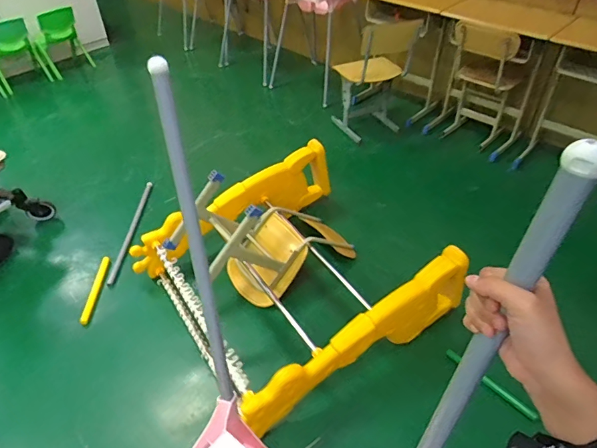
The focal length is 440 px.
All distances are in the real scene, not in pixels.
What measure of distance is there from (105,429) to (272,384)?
0.667 metres

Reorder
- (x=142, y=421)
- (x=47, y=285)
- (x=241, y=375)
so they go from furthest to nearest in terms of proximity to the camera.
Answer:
(x=47, y=285), (x=142, y=421), (x=241, y=375)

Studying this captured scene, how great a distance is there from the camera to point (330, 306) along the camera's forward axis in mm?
1912

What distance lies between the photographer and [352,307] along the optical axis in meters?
1.965

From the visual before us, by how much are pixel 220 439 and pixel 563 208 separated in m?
0.652

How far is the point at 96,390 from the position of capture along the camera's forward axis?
166.4 cm

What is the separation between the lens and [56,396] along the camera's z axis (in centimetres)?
166.0

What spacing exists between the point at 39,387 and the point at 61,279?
0.599 m

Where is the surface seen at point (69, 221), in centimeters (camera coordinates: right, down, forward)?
(-126.1, -1.2, 243.8)

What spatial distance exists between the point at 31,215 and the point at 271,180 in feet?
4.221

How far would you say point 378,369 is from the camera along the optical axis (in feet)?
5.584

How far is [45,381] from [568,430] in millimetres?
1864

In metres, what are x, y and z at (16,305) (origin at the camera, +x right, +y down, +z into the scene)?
(-1.295, 0.373, 2.039)

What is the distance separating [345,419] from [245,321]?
554 mm

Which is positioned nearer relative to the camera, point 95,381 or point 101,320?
point 95,381

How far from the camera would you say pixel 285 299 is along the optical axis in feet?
6.862

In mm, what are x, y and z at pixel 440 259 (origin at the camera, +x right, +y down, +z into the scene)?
(544, 134, 1669)

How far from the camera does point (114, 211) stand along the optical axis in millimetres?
2425

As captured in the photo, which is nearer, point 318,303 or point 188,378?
point 188,378

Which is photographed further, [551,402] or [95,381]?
[95,381]

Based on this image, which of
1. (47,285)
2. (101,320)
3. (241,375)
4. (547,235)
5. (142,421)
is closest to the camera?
(547,235)

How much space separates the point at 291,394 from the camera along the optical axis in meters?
1.403

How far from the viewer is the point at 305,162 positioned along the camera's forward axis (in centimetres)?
226.1
